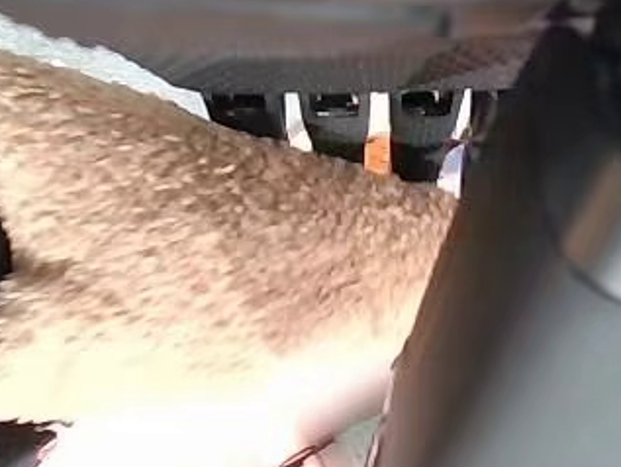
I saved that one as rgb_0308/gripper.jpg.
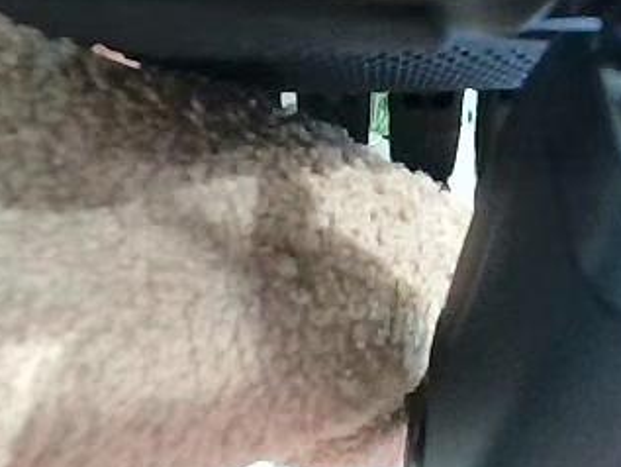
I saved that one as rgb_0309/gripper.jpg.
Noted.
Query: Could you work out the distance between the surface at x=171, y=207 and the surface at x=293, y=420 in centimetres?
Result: About 3.3 cm
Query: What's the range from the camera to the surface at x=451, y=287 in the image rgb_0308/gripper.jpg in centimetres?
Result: About 6.7 cm
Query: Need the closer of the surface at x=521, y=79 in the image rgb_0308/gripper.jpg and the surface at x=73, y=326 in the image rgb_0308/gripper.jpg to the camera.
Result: The surface at x=521, y=79 in the image rgb_0308/gripper.jpg
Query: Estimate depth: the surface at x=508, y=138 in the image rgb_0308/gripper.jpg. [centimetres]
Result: About 6.0 cm
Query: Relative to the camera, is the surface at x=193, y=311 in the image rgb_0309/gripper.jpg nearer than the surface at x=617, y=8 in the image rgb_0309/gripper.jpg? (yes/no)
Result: No
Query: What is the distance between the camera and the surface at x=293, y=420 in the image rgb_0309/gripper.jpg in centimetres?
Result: About 8.1 cm
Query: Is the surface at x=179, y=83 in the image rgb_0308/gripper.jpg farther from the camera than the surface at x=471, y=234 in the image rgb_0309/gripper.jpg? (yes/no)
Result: Yes
